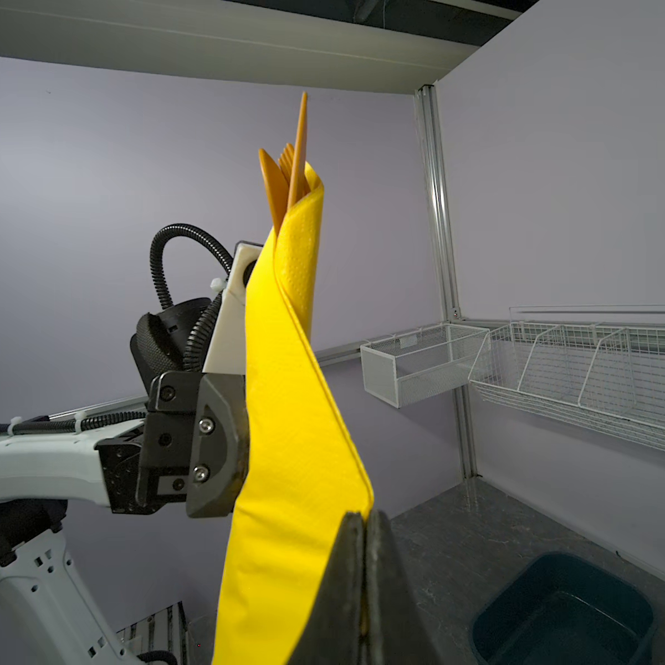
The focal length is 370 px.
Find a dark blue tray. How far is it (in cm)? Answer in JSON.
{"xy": [568, 615], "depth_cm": 57.5}
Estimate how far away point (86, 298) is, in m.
0.64
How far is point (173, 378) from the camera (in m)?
0.20
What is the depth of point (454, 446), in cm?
101.4
